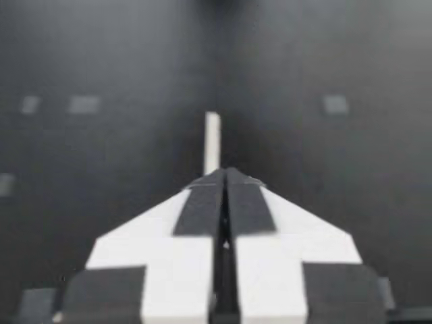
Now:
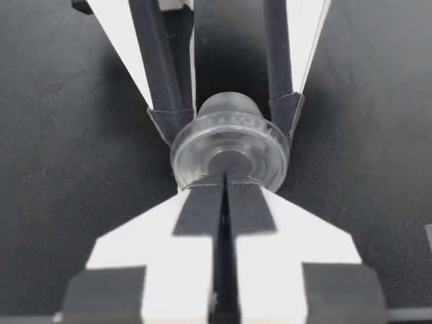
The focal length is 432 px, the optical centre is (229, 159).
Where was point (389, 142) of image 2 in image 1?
[342, 224]
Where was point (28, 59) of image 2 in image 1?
[110, 158]
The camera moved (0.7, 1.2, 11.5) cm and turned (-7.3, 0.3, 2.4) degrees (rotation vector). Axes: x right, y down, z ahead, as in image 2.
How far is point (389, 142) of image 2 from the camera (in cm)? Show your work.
Match in image 1: (342, 224)
Lens distortion: small
Without the rotation = (342, 224) rotated by (7.3, -0.3, -2.4) degrees = (340, 164)
Parallax in x = 340 - 389 = -49 px
Pixels from centre = 340 - 229 = 111 px
Depth = (focal length * move right - pixels from centre * move ahead) / parallax = (432 * 0.7 - 111 * 11.5) / (-49) = (302.4 - 1276.5) / (-49) = -974.1 / (-49) = 19.9 cm
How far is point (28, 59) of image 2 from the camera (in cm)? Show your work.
Match in image 1: (110, 158)
Lens distortion: small
Without the rotation = (110, 158) rotated by (7.3, -0.3, -2.4) degrees = (106, 108)
Parallax in x = 106 - 28 = 78 px
Pixels from centre = 106 - 229 = -123 px
Depth = (focal length * move right - pixels from centre * move ahead) / parallax = (432 * 0.7 - (-123) * 11.5) / 78 = (302.4 - (-1414.5)) / 78 = 1716.9 / 78 = 22.0 cm
